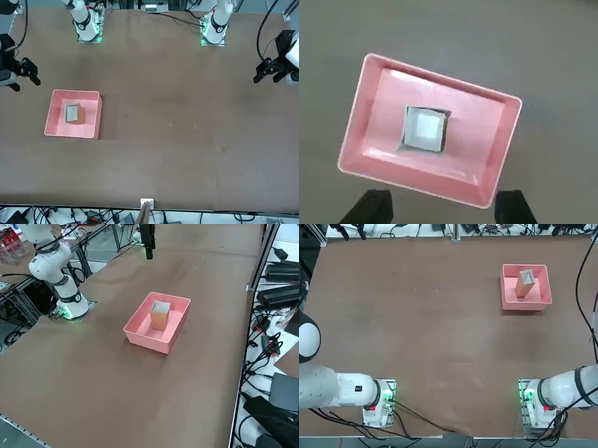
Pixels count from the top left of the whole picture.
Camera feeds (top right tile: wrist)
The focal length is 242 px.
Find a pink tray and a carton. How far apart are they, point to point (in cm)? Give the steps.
Pink tray: at (490, 136), depth ≈ 58.7 cm
Carton: at (425, 128), depth ≈ 43.6 cm
Offset across the image ≈ 13.7 cm
Depth offset = 58.7 − 43.6 = 15.1 cm
Total distance = √(offset across the image² + depth offset²) = √(13.7² + 15.1²) = 20.4 cm
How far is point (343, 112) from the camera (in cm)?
56.5
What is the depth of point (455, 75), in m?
0.57
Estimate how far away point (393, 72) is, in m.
0.56
